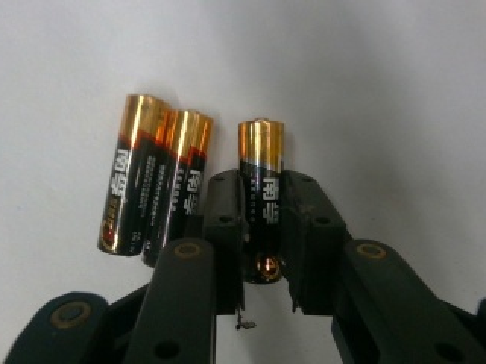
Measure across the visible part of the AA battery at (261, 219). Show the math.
Real size ~ 4.5 cm
Endpoints: (261, 119), (261, 282)
Size in pixels = 282 - 119 = 163 px
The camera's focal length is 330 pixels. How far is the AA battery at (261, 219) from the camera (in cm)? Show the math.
Depth = focal length * real size / size in pixels = 330 * 4.5 / 163 = 9.1 cm
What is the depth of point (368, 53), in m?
0.117
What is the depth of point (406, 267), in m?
0.062
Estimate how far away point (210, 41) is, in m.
0.114
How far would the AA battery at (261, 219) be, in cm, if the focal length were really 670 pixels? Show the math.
Depth = focal length * real size / size in pixels = 670 * 4.5 / 163 = 18.5 cm
